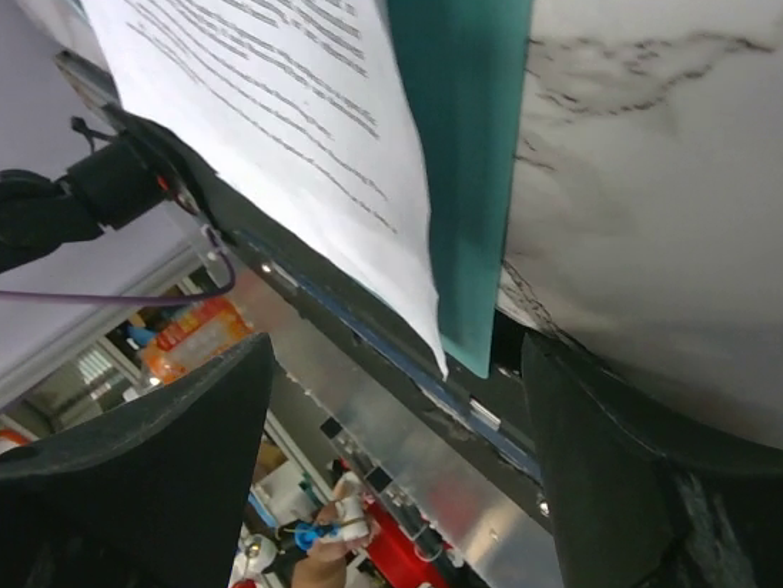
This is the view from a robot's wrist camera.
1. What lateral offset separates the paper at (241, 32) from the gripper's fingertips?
Left by 4.1 centimetres
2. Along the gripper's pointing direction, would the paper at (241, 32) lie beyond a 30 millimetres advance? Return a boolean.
True
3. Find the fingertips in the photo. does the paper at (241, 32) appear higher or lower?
Higher
